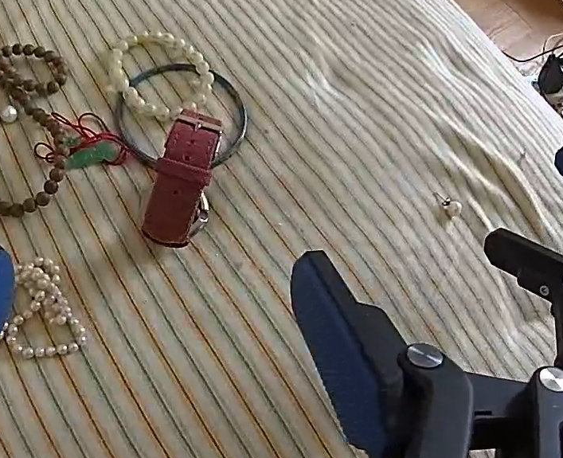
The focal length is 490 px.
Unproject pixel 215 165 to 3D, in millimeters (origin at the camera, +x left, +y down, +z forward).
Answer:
(33, -32, 241)

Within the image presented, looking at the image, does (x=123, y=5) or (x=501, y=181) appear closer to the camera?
(x=123, y=5)

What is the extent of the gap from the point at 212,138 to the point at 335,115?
110 millimetres

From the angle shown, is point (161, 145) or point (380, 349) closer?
point (380, 349)

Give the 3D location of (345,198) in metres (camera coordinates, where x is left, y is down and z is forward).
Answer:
(-0.033, -0.015, 0.253)

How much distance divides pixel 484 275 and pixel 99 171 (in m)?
0.213

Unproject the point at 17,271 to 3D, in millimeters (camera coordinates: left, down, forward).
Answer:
(109, 21, 186)

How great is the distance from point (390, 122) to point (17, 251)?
0.701ft

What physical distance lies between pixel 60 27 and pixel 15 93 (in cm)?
5.9

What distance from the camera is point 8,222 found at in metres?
0.196

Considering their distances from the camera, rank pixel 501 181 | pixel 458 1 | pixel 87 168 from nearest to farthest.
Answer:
pixel 87 168 < pixel 501 181 < pixel 458 1

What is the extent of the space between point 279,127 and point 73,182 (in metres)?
0.112

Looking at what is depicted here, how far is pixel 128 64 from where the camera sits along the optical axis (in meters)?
0.254

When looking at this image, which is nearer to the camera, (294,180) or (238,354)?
(238,354)

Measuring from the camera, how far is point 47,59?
233 mm

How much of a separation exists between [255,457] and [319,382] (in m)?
0.042

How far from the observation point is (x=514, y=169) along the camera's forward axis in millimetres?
298

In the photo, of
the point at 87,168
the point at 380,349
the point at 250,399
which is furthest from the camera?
the point at 87,168

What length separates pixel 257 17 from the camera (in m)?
0.295

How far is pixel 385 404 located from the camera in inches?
3.07

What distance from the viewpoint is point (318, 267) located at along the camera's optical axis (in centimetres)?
11.3

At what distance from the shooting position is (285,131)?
0.857 feet

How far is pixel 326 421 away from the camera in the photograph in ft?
0.665
